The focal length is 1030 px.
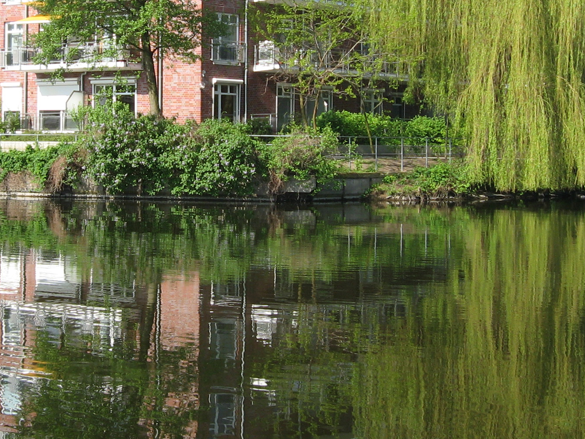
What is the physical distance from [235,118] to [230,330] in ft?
92.4

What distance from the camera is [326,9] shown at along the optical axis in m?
37.6

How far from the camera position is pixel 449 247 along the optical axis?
2038 cm

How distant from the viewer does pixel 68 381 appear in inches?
348

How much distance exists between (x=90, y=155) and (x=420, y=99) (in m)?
12.5

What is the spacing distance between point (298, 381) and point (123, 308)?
391 centimetres

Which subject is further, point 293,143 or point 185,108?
point 185,108

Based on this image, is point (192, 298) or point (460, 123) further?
point (460, 123)

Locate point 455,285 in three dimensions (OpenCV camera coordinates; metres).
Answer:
(2.29, 0.92, 15.15)

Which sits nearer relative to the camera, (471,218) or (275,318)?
(275,318)

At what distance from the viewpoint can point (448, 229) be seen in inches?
963

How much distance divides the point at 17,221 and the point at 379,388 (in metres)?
17.8

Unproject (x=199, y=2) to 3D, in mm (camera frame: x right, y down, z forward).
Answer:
(-3400, -7970, 37290)

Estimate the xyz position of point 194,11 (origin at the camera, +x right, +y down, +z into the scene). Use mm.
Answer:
(-3238, -6963, 33895)

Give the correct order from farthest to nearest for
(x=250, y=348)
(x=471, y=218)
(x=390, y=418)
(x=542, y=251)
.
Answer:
1. (x=471, y=218)
2. (x=542, y=251)
3. (x=250, y=348)
4. (x=390, y=418)

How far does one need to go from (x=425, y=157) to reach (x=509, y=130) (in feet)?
17.4

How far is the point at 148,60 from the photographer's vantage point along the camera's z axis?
34.7 metres

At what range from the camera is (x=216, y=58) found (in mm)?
38439

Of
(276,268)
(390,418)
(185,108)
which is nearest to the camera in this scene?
(390,418)

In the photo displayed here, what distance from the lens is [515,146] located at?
101 ft

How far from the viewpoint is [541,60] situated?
30.6 metres

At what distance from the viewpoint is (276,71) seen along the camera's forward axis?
3864 cm

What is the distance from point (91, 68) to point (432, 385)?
32.4 metres
